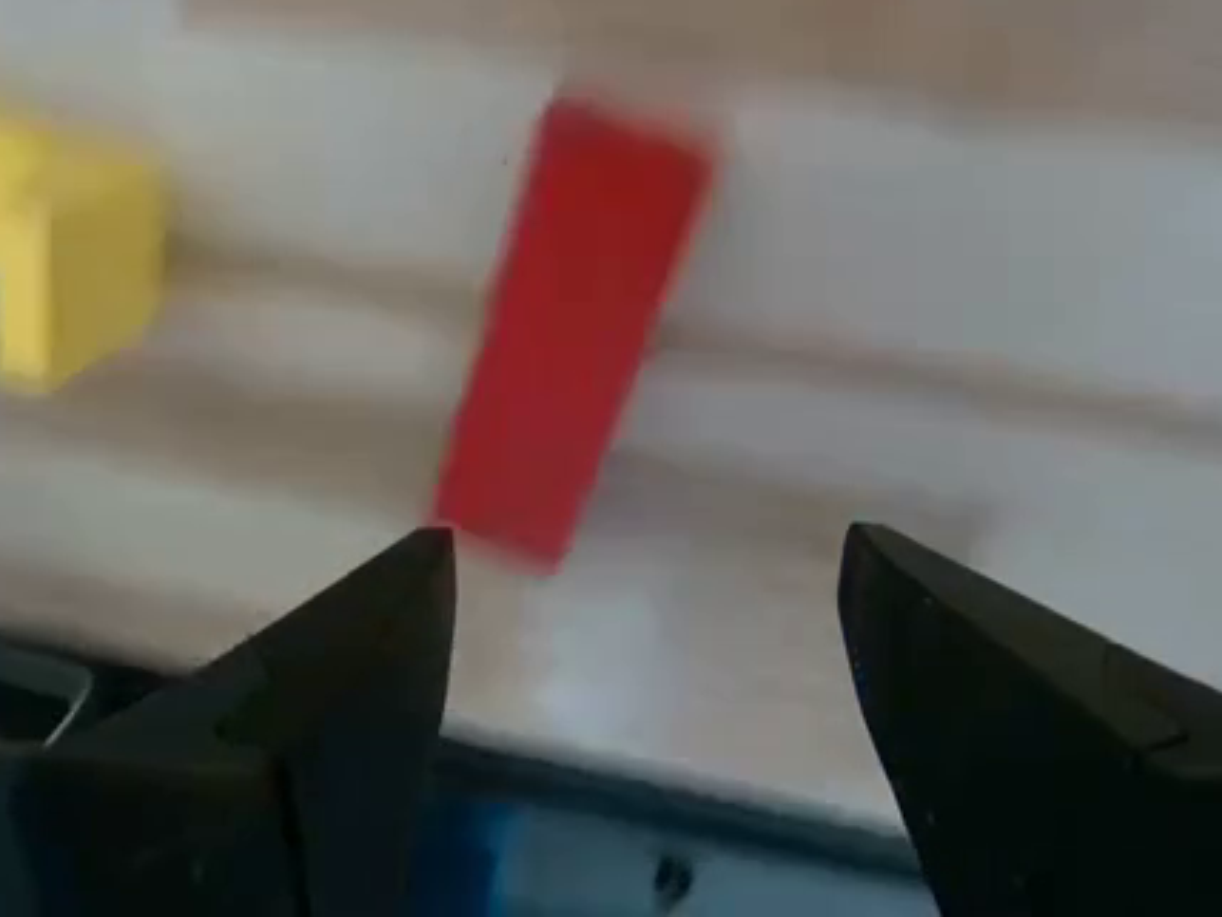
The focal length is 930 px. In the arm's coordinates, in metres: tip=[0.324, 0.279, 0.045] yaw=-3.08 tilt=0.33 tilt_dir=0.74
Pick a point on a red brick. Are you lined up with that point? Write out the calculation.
Red brick: pixel (573, 320)
Spot straight below the gripper: (708, 364)
Error right in the image: about -0.019 m
Error up in the image: about 0.012 m
Image right, in the arm's axes = (cos(yaw), sin(yaw)) = (cos(-3.08), sin(-3.08)) = (-0.998, -0.062)
Image up, in the arm's axes = (-sin(yaw), cos(yaw)) = (0.062, -0.998)
Move = error right * image right + error up * image up = -0.019 * (-0.998, -0.062) + 0.012 * (0.062, -0.998) = (0.020, -0.011) m
New position = tip + move = (0.324, 0.279) + (0.020, -0.011) = (0.344, 0.268) m
Distance to move = sqrt(0.020^2 + (-0.011)^2) = 0.023 m
Lined up (within 0.02 m)? 0.023 >= 0.02, so no
